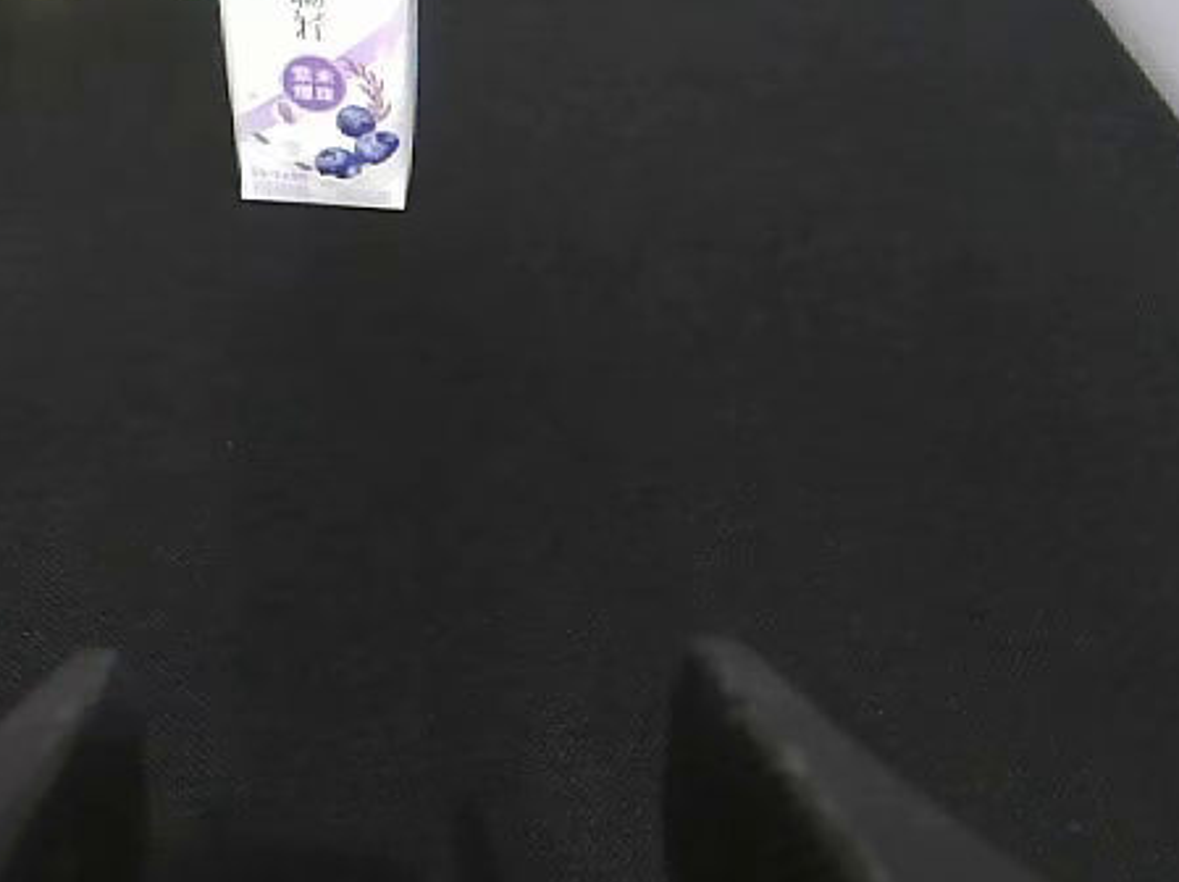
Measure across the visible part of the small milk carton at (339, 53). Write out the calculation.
Physical span ≈ 5.3 cm
Opposite edges: (224, 53), (416, 53)
Span in the image = 416 - 224 = 192 px
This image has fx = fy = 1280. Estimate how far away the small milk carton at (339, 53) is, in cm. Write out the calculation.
Depth = focal length · physical span / span in the image = 1280 · 5.3 / 192 = 35.3 cm
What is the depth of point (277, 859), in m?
0.26
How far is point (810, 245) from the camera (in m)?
0.38
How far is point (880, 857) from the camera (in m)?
0.08
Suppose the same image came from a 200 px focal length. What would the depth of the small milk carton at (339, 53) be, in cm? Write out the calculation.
Depth = focal length · physical span / span in the image = 200 · 5.3 / 192 = 5.5 cm
